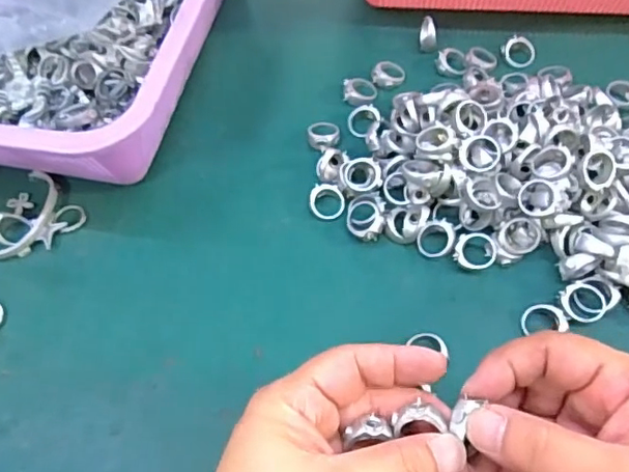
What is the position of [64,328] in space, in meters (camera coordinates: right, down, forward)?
(-0.139, 0.051, 0.326)

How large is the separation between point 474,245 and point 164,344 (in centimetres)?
18.5

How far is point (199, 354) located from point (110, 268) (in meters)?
0.08

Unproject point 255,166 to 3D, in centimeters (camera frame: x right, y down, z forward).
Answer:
(-3.8, -4.5, 37.6)

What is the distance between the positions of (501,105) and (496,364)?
194mm

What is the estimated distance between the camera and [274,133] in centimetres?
39.0

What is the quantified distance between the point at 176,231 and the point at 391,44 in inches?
8.30

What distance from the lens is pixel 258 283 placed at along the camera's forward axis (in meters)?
0.34

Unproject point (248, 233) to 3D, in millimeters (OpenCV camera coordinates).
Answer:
(-40, -1, 354)

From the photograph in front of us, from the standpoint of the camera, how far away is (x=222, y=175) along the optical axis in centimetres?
37.5

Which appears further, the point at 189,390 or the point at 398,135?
the point at 398,135

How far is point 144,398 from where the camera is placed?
1.004ft

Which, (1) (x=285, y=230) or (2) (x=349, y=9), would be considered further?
(2) (x=349, y=9)

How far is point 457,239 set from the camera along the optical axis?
1.091 feet

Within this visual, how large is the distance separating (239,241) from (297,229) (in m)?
0.04

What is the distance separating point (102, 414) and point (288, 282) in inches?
4.74

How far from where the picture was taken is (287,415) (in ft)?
0.72

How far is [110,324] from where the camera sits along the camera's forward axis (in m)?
0.33

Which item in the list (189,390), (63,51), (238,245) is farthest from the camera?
(63,51)

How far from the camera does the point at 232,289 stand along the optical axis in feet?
1.10

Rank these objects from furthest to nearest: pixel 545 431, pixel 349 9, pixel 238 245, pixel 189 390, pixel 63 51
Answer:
pixel 349 9 > pixel 63 51 > pixel 238 245 > pixel 189 390 > pixel 545 431

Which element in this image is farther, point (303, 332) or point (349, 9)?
point (349, 9)

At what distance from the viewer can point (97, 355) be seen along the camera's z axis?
316 millimetres
